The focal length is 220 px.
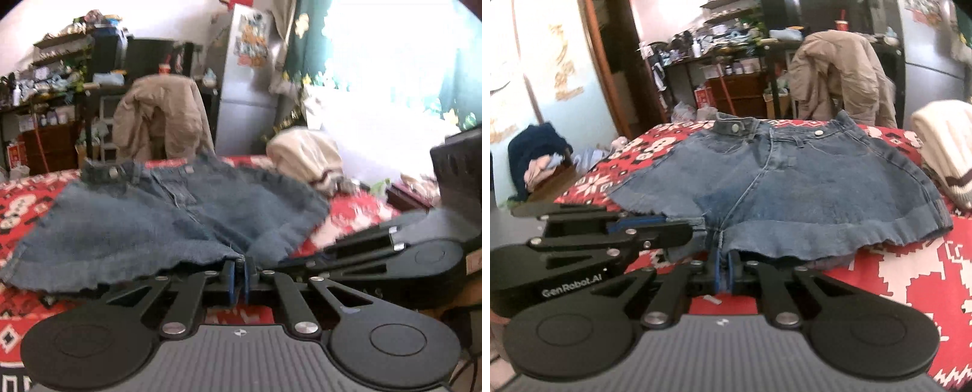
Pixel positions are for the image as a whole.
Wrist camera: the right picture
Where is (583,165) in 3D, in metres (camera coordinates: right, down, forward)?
(-0.995, -0.235, 1.346)

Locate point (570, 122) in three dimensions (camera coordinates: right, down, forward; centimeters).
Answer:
(-124.2, -61.6, 142.7)

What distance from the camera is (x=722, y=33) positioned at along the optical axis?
1.704 meters

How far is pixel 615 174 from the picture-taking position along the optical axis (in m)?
0.466

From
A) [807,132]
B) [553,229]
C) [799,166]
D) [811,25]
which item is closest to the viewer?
[553,229]

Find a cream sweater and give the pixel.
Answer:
[945,151]

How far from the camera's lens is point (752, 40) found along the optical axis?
147.8cm

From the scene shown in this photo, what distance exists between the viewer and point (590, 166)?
1.379 m

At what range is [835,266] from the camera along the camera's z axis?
19.2cm

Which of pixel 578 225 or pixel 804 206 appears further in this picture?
pixel 804 206

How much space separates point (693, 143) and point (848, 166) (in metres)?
0.292

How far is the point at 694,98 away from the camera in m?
2.315

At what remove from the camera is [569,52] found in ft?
4.045

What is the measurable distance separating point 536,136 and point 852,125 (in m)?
1.644

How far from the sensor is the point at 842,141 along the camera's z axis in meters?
0.359

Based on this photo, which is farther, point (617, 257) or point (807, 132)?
point (807, 132)

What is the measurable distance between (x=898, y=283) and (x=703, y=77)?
99.68 inches

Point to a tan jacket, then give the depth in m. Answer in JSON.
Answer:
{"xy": [837, 72], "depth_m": 0.847}

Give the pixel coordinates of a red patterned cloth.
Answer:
(912, 271)

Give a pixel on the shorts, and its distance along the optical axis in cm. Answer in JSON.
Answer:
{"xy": [806, 187], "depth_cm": 27.5}

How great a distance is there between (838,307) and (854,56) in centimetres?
107.2
